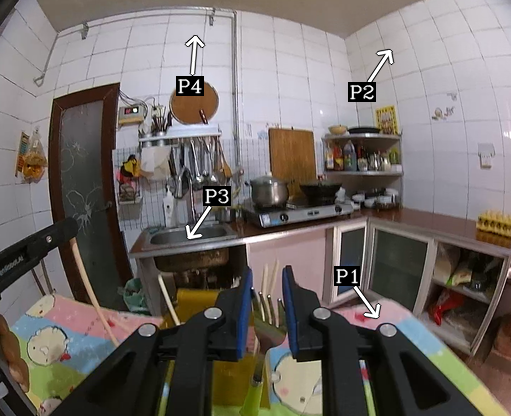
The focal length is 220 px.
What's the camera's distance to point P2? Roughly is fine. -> 1.4 metres
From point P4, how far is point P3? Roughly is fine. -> 1.6 metres
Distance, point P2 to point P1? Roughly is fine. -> 2.3 metres
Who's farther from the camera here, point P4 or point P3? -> Point P4
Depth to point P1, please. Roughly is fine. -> 0.4 metres
